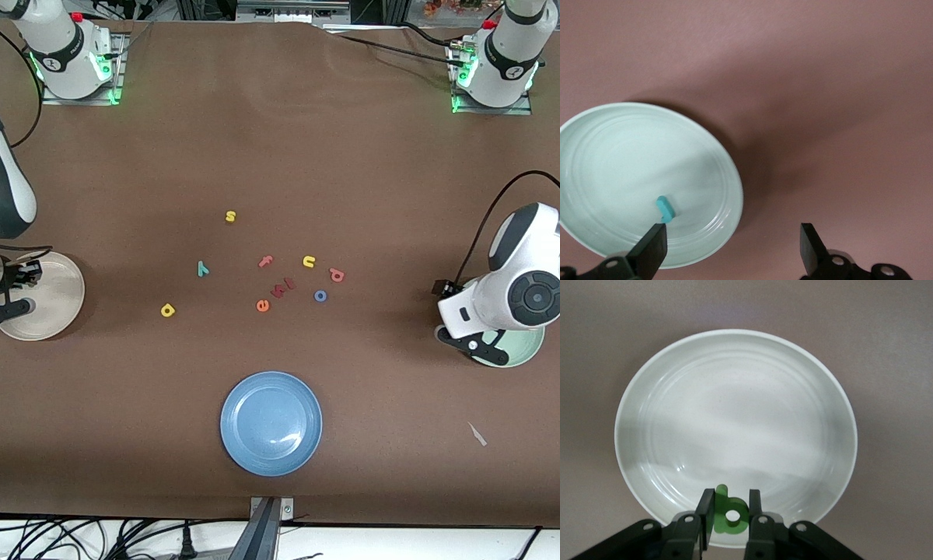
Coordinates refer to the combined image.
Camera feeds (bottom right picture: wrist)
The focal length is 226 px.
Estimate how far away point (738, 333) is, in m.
0.16
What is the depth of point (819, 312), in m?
0.17
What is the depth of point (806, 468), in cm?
21.1
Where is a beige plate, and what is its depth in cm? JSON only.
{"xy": [735, 414], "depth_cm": 19.7}
